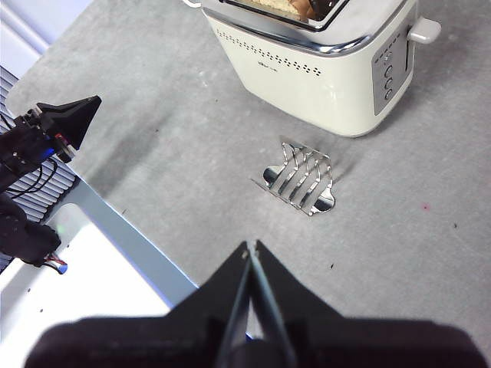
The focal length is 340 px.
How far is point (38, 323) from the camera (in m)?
0.542
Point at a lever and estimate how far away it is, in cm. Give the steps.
Position in the image: (423, 31)
Endpoints: (412, 27), (437, 36)
Apparent size = √((437 − 412)² + (36 − 27)²) = 27 px
Real size ≈ 2.7 cm
Distance from the camera = focal length × real size / apparent size = 340 × 2.7 / 27 = 34.0 cm
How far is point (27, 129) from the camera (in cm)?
47.8
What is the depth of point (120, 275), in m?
0.527
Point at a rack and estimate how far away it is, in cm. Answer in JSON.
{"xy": [301, 180], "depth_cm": 48.7}
